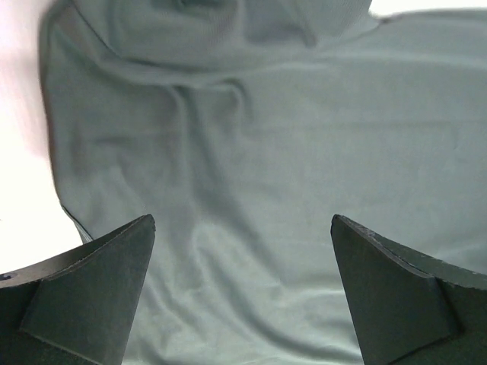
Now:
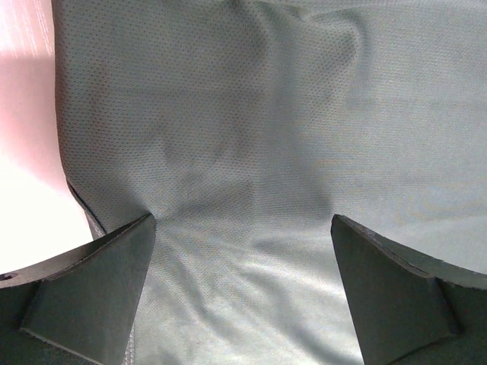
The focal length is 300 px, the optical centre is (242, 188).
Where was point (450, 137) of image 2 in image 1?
[328, 149]
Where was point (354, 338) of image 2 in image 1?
[305, 322]
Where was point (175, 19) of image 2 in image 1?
[117, 94]
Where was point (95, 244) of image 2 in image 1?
on the gripper
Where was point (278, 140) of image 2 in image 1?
[199, 162]
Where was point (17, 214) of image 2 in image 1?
[25, 228]
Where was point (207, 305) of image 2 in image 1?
[174, 297]
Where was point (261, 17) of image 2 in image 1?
[171, 87]
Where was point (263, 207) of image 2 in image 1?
[199, 211]
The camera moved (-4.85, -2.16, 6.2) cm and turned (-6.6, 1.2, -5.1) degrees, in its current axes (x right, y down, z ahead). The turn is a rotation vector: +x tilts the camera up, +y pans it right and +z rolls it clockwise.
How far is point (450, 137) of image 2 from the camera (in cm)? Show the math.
Same point in image 1: (328, 149)
Lens distortion: too large to triangulate
Depth by eye ≈ 15.7 cm
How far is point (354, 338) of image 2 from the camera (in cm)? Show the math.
Same point in image 1: (305, 322)
Lens distortion: small
With the camera's turn undone = (305, 322) rotated by (6.6, -1.2, 5.1) degrees = (286, 287)
Parallax in x = 286 - 354 = -68 px
Pixels from centre = 286 - 242 = 44 px
Depth = (focal length · move right - pixels from centre · move ahead) / parallax = (300 · (-4.85) - 44 · 6.2) / (-68) = (-1455 - 272.8) / (-68) = -1727.8 / (-68) = 25.4 cm
